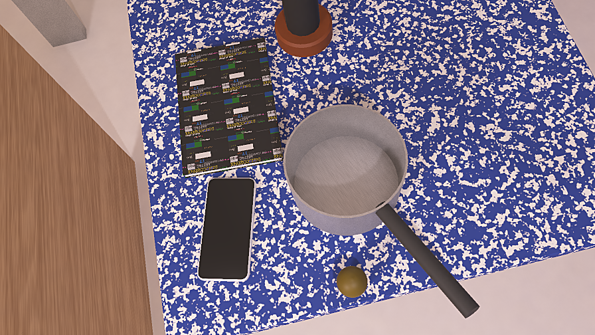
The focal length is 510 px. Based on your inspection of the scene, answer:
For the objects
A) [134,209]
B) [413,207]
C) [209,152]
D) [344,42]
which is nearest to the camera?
[413,207]

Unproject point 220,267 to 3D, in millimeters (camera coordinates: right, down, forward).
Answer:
(-112, 146, 746)

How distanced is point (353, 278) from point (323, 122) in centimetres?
23.1

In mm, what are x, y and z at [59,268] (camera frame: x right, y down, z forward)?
(-548, 231, 1177)

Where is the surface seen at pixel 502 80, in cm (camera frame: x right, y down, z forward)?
(33.2, -14.0, 82.8)

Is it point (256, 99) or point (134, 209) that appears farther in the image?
point (134, 209)

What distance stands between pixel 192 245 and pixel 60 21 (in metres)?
1.66

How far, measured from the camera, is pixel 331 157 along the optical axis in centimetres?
80.1

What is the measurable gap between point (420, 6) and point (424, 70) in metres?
0.13

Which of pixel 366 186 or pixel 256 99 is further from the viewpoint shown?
pixel 256 99

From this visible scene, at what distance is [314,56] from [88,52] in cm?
157.3

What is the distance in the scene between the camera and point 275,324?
2.350ft

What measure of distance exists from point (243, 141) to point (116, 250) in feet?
2.94

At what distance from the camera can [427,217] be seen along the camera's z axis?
29.64 inches

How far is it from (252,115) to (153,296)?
42.96 inches

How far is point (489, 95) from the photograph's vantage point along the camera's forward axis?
2.691 ft

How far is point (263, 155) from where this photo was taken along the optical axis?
0.81 metres

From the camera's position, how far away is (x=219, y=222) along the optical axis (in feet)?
2.54

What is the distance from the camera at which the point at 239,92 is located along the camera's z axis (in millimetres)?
856

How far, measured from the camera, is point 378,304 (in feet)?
5.33

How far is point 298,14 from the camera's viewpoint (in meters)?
0.81

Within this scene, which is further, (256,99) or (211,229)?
(256,99)

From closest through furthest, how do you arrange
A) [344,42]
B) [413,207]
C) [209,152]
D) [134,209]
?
[413,207], [209,152], [344,42], [134,209]
